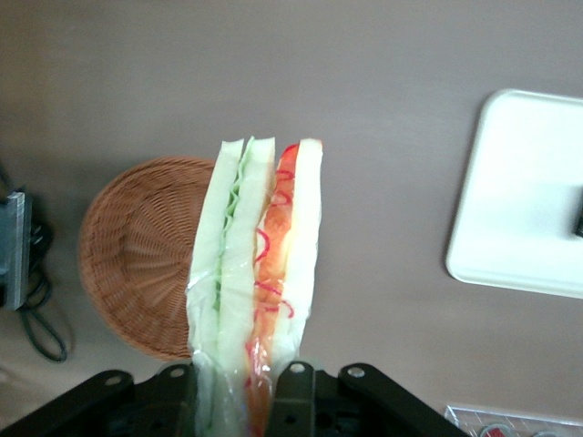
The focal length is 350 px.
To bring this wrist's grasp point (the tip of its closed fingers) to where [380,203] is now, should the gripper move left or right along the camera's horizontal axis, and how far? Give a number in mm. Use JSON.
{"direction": "right", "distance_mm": 133}

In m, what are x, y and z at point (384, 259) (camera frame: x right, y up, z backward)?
(0.132, -0.052, -0.515)

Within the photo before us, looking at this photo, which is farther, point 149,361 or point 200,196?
point 149,361

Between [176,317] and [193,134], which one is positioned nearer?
[193,134]

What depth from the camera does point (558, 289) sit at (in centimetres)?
51.7

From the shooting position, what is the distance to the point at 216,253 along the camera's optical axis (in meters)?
0.136

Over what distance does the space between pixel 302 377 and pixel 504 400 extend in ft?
1.998

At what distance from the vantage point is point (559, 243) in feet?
1.646

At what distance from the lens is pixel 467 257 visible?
51.0 centimetres

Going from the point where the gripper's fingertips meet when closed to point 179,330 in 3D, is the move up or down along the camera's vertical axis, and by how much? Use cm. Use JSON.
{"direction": "down", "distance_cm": 10.7}

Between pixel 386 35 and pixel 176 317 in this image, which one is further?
pixel 176 317

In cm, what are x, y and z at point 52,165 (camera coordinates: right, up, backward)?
(-33.9, 8.1, -49.2)

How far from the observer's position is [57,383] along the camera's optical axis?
57.5 centimetres

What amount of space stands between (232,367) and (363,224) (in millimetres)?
410

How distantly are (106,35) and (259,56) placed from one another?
0.200 metres

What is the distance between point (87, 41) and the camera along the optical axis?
1.494 ft

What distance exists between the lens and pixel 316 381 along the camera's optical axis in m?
0.110

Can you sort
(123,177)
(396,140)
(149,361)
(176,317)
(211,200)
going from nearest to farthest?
(211,200), (123,177), (396,140), (176,317), (149,361)

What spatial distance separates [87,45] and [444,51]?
0.461m

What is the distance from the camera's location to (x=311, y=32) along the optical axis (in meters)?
0.448

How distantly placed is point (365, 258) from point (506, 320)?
0.781 feet

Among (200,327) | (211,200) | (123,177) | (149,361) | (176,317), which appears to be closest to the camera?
(200,327)

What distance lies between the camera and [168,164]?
0.431 metres

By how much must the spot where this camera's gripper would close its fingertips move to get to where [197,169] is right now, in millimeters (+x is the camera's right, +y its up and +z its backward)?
(-107, 118, -272)

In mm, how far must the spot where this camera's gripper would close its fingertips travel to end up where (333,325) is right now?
398

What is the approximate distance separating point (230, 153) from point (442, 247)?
0.424 metres

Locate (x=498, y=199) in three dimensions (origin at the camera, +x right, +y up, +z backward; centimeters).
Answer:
(28.5, 3.3, -49.0)
